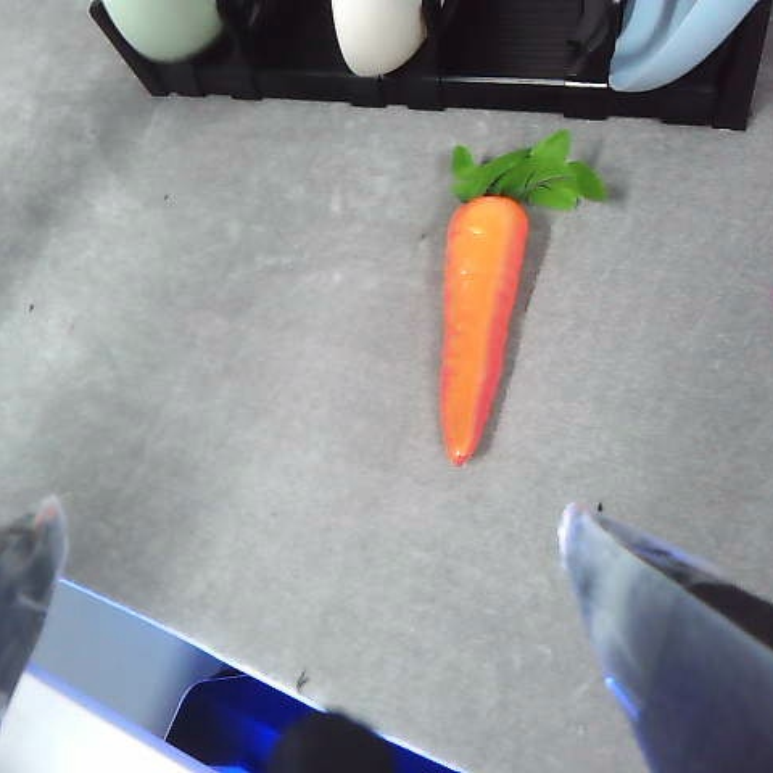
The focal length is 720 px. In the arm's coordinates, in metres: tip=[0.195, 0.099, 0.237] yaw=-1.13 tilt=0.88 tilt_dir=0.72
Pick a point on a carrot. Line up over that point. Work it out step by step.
Carrot: at (487, 237)
Spot straight below the gripper: (470, 659)
Gap right in the picture ≈ 0.030 m
Gap up in the picture ≈ 0.196 m
Picture right, in the arm's axes = (cos(yaw), sin(yaw)) = (cos(-1.13), sin(-1.13)) = (0.427, -0.904)
Picture up, in the arm's axes = (-sin(yaw), cos(yaw)) = (0.904, 0.427)
Move = gap right · picture right + gap up · picture up = 0.030 · (0.427, -0.904) + 0.196 · (0.904, 0.427) = (0.190, 0.057) m
Target = tip + move = (0.195, 0.099) + (0.190, 0.057) = (0.385, 0.156) m
Distance to move = √(0.190² + 0.057²) = 0.198 m
Lined up before the move (within 0.02 m)? 0.198 ≥ 0.02, so no
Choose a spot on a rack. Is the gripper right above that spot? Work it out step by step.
Rack: at (501, 55)
Spot straight below the gripper: (470, 659)
Gap right in the picture ≈ 0.049 m
Gap up in the picture ≈ 0.341 m
Picture right, in the arm's axes = (cos(yaw), sin(yaw)) = (cos(-1.13), sin(-1.13)) = (0.427, -0.904)
Picture up, in the arm's axes = (-sin(yaw), cos(yaw)) = (0.904, 0.427)
Move = gap right · picture right + gap up · picture up = 0.049 · (0.427, -0.904) + 0.341 · (0.904, 0.427) = (0.329, 0.101) m
Target = tip + move = (0.195, 0.099) + (0.329, 0.101) = (0.524, 0.200) m
Distance to move = √(0.329² + 0.101²) = 0.344 m
Lined up (within 0.02 m)? 0.344 ≥ 0.02, so no
